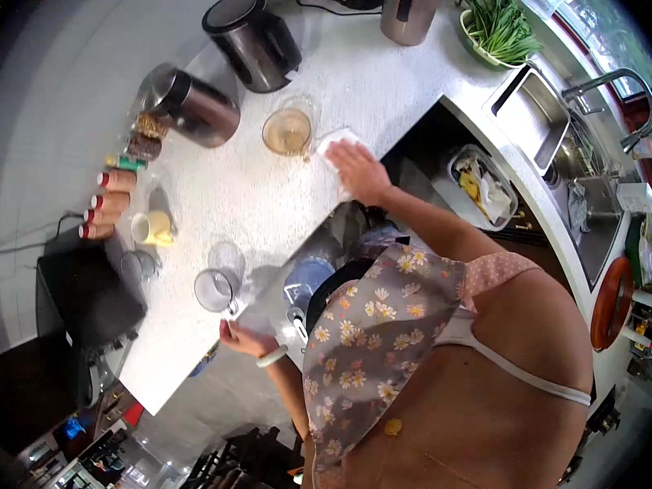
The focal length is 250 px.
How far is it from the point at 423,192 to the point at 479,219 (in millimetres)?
667

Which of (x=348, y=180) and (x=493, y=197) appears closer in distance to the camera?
(x=348, y=180)

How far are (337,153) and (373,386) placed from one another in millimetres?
476

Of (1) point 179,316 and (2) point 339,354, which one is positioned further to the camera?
(1) point 179,316

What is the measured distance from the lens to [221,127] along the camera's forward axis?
0.534 metres

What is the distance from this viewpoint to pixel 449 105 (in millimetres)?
516

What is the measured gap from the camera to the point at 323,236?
1.346 meters

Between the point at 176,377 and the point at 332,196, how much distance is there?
776 mm

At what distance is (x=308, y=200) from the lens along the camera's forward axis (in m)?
0.569

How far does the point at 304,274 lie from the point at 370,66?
33.39 inches

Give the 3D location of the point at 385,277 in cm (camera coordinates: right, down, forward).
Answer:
(5.9, 3.2, 24.2)

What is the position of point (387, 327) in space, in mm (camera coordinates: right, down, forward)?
(64, 86, 245)

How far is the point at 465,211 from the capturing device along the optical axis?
65.9 centimetres

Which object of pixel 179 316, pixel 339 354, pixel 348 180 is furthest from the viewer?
pixel 179 316

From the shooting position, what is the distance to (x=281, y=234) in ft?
1.901

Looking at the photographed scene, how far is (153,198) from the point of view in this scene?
0.605 m

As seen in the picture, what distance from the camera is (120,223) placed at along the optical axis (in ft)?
2.032

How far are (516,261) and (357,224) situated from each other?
110.7cm

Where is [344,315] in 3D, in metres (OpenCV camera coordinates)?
(0.021, 0.080, 0.277)

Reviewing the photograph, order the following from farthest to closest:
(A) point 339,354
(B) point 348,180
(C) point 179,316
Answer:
(C) point 179,316, (B) point 348,180, (A) point 339,354

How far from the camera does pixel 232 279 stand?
0.597m

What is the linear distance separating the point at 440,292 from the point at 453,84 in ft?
1.967
